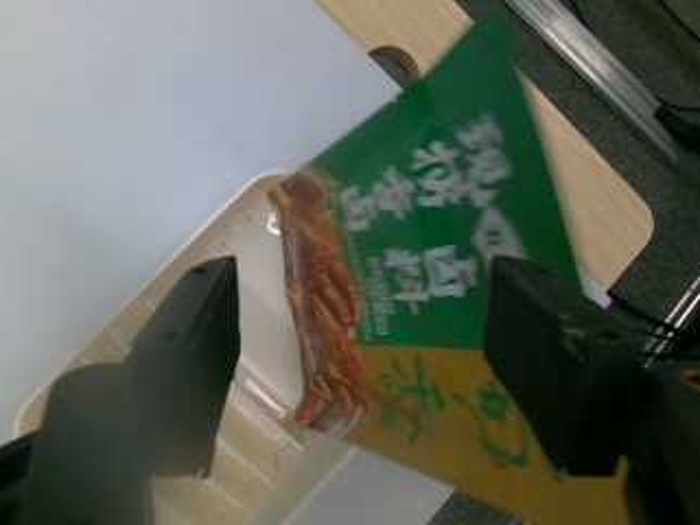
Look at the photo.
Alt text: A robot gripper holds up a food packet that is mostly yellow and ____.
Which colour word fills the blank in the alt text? green
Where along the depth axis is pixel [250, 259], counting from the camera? Around 12.8 in
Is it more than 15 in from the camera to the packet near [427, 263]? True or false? False
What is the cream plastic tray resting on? a white tabletop
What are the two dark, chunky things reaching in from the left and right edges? gripper fingers
